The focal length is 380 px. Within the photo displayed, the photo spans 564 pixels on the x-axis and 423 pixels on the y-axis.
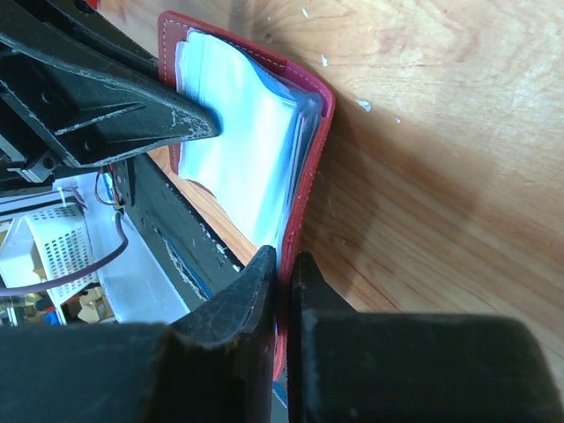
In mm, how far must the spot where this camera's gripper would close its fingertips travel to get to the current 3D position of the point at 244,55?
81

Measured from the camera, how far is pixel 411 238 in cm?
13.6

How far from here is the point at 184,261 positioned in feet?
1.165

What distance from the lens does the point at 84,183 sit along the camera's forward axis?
735 millimetres

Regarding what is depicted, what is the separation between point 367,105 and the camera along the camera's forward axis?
136mm

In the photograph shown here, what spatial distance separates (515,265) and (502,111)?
45 millimetres

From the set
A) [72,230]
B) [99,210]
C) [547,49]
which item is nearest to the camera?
[547,49]

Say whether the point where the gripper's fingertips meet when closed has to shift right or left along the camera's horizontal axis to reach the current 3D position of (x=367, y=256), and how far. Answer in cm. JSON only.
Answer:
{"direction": "right", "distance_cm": 3.4}

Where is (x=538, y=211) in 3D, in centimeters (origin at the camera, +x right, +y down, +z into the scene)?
(6.9, 0.0, 9.8)

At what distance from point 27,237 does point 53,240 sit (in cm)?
11.8

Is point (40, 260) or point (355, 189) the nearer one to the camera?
point (355, 189)

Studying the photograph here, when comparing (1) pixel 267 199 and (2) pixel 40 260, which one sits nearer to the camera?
(1) pixel 267 199

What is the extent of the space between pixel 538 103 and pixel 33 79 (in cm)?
20.2

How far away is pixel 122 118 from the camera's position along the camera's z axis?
0.193m

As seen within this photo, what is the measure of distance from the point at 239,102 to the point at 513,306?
12.9 centimetres

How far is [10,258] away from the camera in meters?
0.834

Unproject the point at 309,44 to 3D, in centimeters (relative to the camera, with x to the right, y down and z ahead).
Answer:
(1.1, -6.8, 15.2)

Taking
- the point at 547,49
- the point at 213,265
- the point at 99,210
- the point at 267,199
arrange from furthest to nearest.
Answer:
the point at 99,210
the point at 213,265
the point at 267,199
the point at 547,49

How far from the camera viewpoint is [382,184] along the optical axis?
0.140 m

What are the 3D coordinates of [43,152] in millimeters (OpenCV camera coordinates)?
(-121, -30, 198)

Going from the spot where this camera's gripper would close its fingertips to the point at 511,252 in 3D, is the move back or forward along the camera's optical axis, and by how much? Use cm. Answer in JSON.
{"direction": "back", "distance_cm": 4.3}

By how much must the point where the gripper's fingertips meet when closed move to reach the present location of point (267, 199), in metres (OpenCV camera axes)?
(-0.008, -0.023, 0.023)

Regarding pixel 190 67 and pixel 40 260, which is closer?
pixel 190 67

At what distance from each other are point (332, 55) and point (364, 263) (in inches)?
3.35

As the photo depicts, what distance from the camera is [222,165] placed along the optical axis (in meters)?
0.195

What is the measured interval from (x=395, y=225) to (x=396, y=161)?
2.4cm

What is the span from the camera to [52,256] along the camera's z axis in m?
0.820
